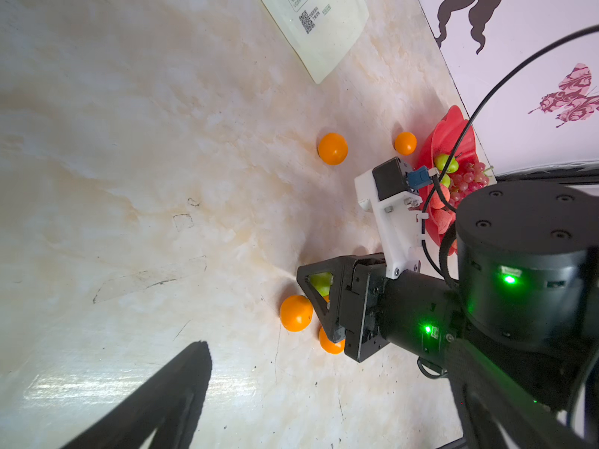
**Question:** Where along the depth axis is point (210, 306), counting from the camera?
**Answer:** About 22.1 centimetres from the camera.

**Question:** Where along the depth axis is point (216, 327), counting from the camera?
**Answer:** About 22.5 centimetres from the camera.

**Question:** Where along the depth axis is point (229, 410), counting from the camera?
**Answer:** About 23.6 centimetres from the camera.

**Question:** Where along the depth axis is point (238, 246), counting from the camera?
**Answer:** About 23.2 centimetres from the camera.

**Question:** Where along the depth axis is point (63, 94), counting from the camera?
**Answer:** About 16.2 centimetres from the camera.

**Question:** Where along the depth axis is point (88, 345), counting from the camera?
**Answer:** About 17.7 centimetres from the camera.

